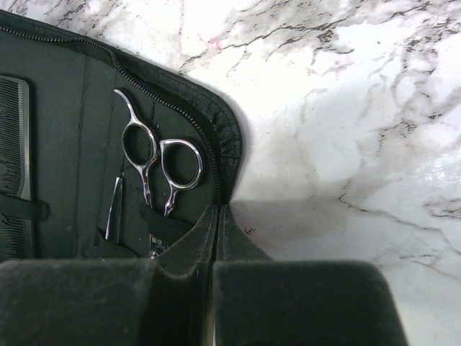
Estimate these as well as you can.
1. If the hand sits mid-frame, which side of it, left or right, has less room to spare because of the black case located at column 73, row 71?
Left
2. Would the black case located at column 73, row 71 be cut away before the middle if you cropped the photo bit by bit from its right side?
No
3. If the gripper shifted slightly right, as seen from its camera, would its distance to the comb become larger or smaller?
Larger
